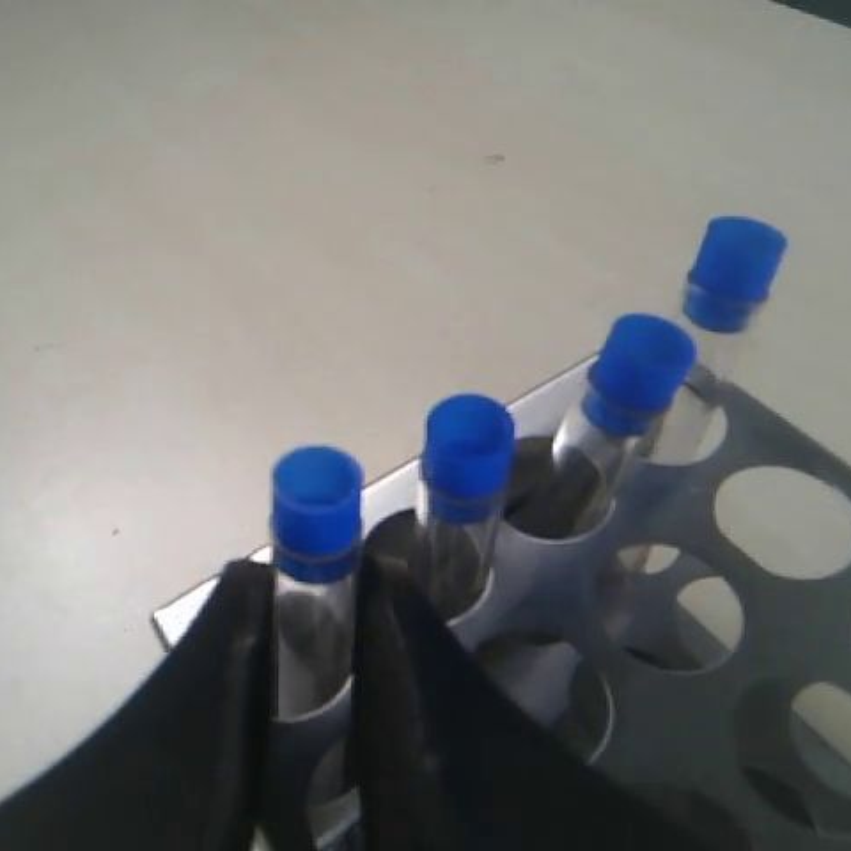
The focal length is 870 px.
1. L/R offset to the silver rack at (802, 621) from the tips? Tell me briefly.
7.1cm right, roughly.
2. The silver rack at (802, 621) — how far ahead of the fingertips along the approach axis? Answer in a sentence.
It's 0.7cm.
